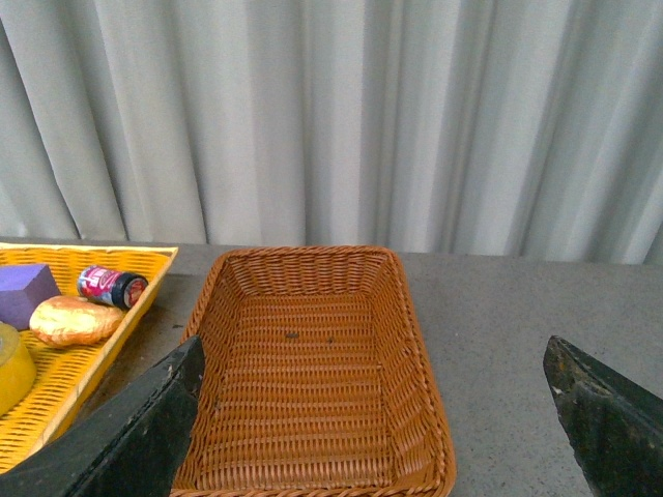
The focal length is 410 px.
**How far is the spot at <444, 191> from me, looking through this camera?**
Approx. 26.1 inches

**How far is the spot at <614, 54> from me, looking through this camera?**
Approx. 21.7 inches

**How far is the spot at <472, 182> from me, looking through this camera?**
Approx. 26.6 inches

